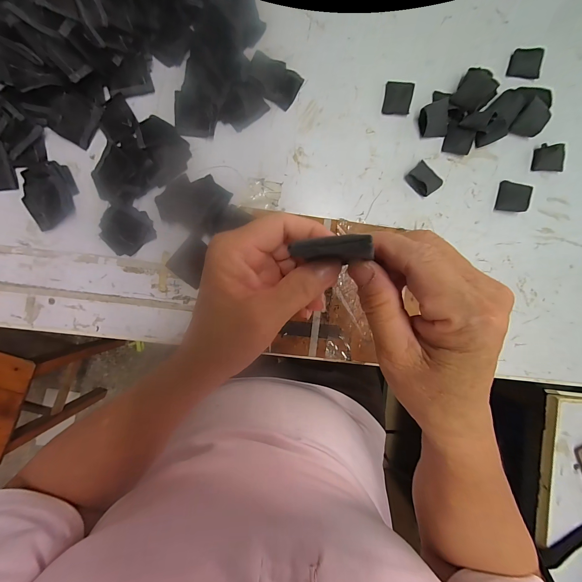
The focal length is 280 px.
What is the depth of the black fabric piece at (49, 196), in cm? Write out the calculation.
Endpoints: (49, 161), (49, 230)
Actual size ≈ 8.4 cm
Apparent size = 230 - 161 = 69 px
Distance from the camera = focal length * actual size / apparent size = 280 * 8.4 / 69 = 34.1 cm
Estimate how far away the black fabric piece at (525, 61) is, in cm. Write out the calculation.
Endpoints: (508, 63), (541, 63)
Actual size ≈ 4.6 cm
Apparent size = 541 - 508 = 33 px
Distance from the camera = focal length * actual size / apparent size = 280 * 4.6 / 33 = 39.0 cm
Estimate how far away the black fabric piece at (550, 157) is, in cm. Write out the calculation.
Endpoints: (532, 157), (565, 157)
Actual size ≈ 4.5 cm
Apparent size = 565 - 532 = 33 px
Distance from the camera = focal length * actual size / apparent size = 280 * 4.5 / 33 = 38.2 cm
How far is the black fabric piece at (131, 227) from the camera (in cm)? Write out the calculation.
Endpoints: (99, 234), (156, 234)
Actual size ≈ 6.9 cm
Apparent size = 156 - 99 = 57 px
Distance from the camera = focal length * actual size / apparent size = 280 * 6.9 / 57 = 33.9 cm
